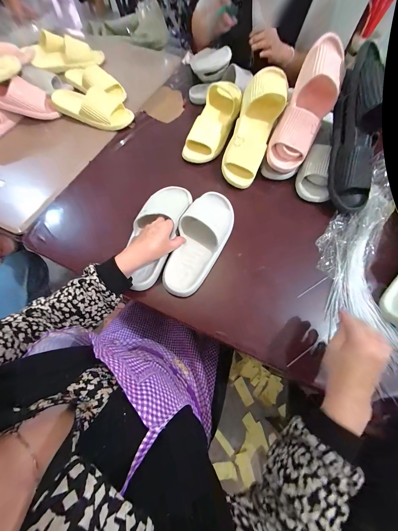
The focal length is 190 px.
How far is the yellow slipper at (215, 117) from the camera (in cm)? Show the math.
Edge pixels: (231, 82), (195, 164)
Actual span across the view ≈ 28.3 cm
Apparent span = √((231 - 195)² + (164 - 82)²) = 90 px
Distance = focal length × actual span / apparent span = 190 × 28.3 / 90 = 59.7 cm
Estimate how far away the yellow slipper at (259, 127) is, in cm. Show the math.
Edge pixels: (278, 67), (228, 183)
Actual span across the view ≈ 33.8 cm
Apparent span = √((278 - 228)² + (183 - 67)²) = 126 px
Distance = focal length × actual span / apparent span = 190 × 33.8 / 126 = 51.0 cm
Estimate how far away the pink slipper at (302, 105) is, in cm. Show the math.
Edge pixels: (339, 37), (280, 173)
Actual span across the view ≈ 36.8 cm
Apparent span = √((339 - 280)² + (173 - 37)²) = 148 px
Distance = focal length × actual span / apparent span = 190 × 36.8 / 148 = 47.2 cm
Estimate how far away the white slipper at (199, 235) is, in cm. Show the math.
Edge pixels: (221, 194), (171, 294)
Actual span across the view ≈ 26.8 cm
Apparent span = √((221 - 171)² + (294 - 194)²) = 112 px
Distance = focal length × actual span / apparent span = 190 × 26.8 / 112 = 45.5 cm
